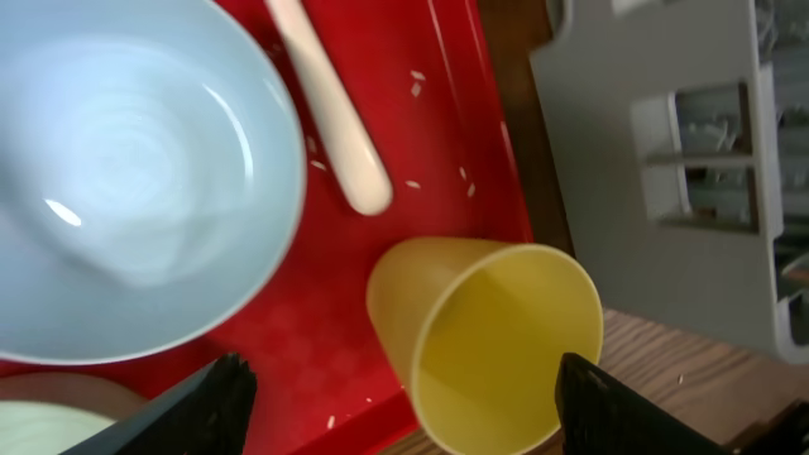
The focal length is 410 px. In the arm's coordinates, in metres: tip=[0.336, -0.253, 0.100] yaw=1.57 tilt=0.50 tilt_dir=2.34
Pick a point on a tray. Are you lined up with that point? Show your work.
Tray: at (301, 330)
Where the gripper would land: (321, 276)
Offset right in the image ≈ -0.009 m
Offset up in the image ≈ -0.026 m
Image right, in the arm's axes = (cos(yaw), sin(yaw)) = (cos(1.57), sin(1.57)) = (0.001, 1.000)
Image up, in the arm's axes = (-sin(yaw), cos(yaw)) = (-1.000, 0.001)
Move = offset right × image right + offset up × image up = -0.009 × (0.001, 1.000) + (-0.026) × (-1.000, 0.001) = (0.026, -0.009) m
Target = tip + move = (0.336, -0.253) + (0.026, -0.009) = (0.362, -0.262) m
Length of the move = √(0.026² + (-0.009)²) = 0.028 m
Lined up (within 0.02 m)? 0.028 ≥ 0.02, so no
